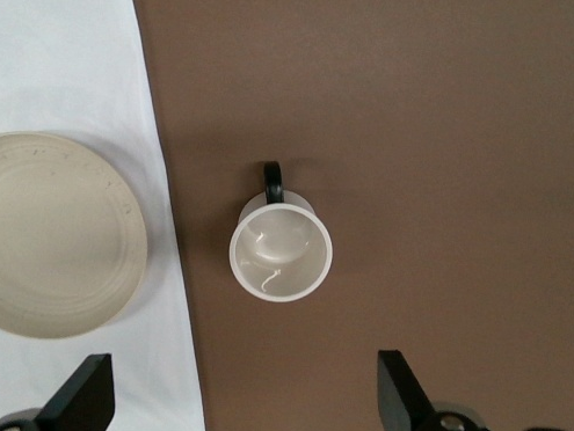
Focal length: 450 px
For this image, determine the depth of point (104, 169). [inches] No need to be exact. 18
Find the distance between point (451, 236) and the camera. [inches] No need to be exact. 20
Which is closer: point (409, 347), point (89, 20)? point (89, 20)
What's the difference between how far point (556, 415) is and how far point (27, 28) is from the camera in inches? No need to be exact. 6
What's the depth to point (549, 423) in inches? No need to be exact. 23
Compute the norm of the vector from point (409, 347) to point (27, 28). [inches] No need to be exact. 21
Work out how far point (556, 415) is from point (89, 20). [inches] No need to be exact. 28
